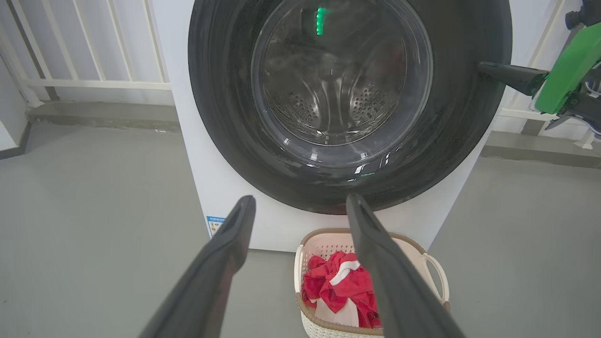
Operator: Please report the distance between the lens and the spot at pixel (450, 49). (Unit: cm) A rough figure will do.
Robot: 33
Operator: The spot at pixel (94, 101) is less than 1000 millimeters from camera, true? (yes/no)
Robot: no
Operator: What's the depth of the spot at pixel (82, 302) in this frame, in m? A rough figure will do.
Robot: 0.54
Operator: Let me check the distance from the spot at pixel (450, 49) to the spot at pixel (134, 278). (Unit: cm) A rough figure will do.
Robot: 86
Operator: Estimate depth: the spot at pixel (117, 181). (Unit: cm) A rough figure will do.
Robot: 96
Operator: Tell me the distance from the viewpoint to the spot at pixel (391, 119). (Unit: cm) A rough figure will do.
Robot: 44
